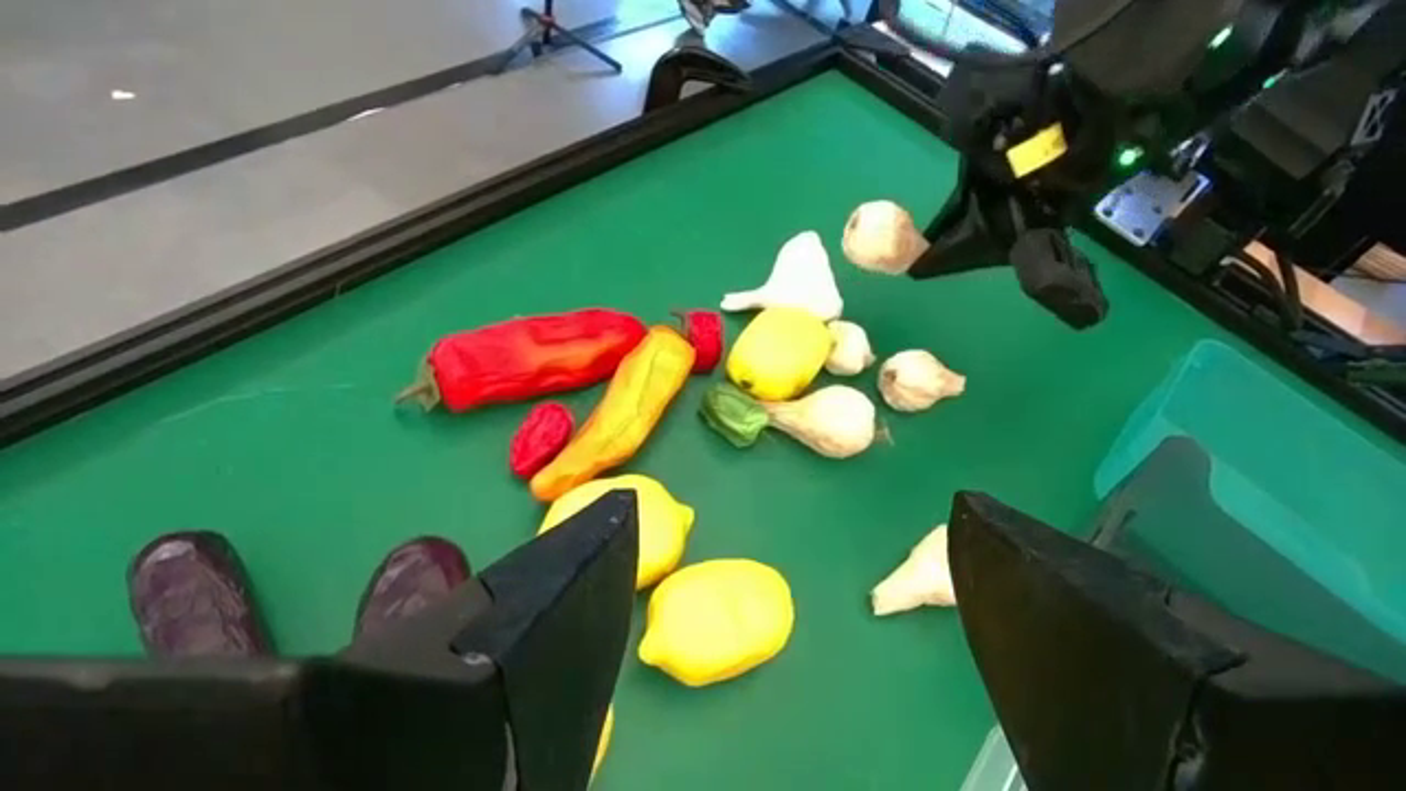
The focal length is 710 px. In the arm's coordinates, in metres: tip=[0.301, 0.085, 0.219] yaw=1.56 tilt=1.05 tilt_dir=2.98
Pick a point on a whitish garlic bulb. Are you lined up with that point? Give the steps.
Whitish garlic bulb: at (851, 354)
Where the gripper would land if it went straight down: below the image
Offset right in the image ≈ 0.124 m
Offset up in the image ≈ 0.232 m
Image right, in the arm's axes = (cos(yaw), sin(yaw)) = (cos(1.56), sin(1.56)) = (0.011, 1.000)
Image up, in the arm's axes = (-sin(yaw), cos(yaw)) = (-1.000, 0.011)
Move = offset right × image right + offset up × image up = 0.124 × (0.011, 1.000) + 0.232 × (-1.000, 0.011) = (-0.231, 0.127) m
Goal = tip + move = (0.301, 0.085) + (-0.231, 0.127) = (0.070, 0.212) m
Length of the move = √((-0.231)² + 0.127²) = 0.264 m
Lined up (within 0.02 m)? 0.264 ≥ 0.02, so no
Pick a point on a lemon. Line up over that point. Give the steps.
Lemon: at (719, 618)
Where the gripper would land if it went straight down: below the image
Offset right in the image ≈ 0.039 m
Offset up in the image ≈ 0.057 m
Image right, in the arm's axes = (cos(yaw), sin(yaw)) = (cos(1.56), sin(1.56)) = (0.011, 1.000)
Image up, in the arm's axes = (-sin(yaw), cos(yaw)) = (-1.000, 0.011)
Move = offset right × image right + offset up × image up = 0.039 × (0.011, 1.000) + 0.057 × (-1.000, 0.011) = (-0.057, 0.040) m
Goal = tip + move = (0.301, 0.085) + (-0.057, 0.040) = (0.244, 0.125) m
Length of the move = √((-0.057)² + 0.040²) = 0.070 m
Lined up already (within 0.02 m)? 0.070 ≥ 0.02, so no
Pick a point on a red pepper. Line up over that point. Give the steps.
Red pepper: at (539, 354)
Where the gripper would land if it went straight down: below the image
Offset right in the image ≈ -0.050 m
Offset up in the image ≈ 0.188 m
Image right, in the arm's axes = (cos(yaw), sin(yaw)) = (cos(1.56), sin(1.56)) = (0.011, 1.000)
Image up, in the arm's axes = (-sin(yaw), cos(yaw)) = (-1.000, 0.011)
Move = offset right × image right + offset up × image up = -0.050 × (0.011, 1.000) + 0.188 × (-1.000, 0.011) = (-0.189, -0.048) m
Goal = tip + move = (0.301, 0.085) + (-0.189, -0.048) = (0.112, 0.037) m
Length of the move = √((-0.189)² + (-0.048)²) = 0.195 m
Lined up already (within 0.02 m)? 0.195 ≥ 0.02, so no
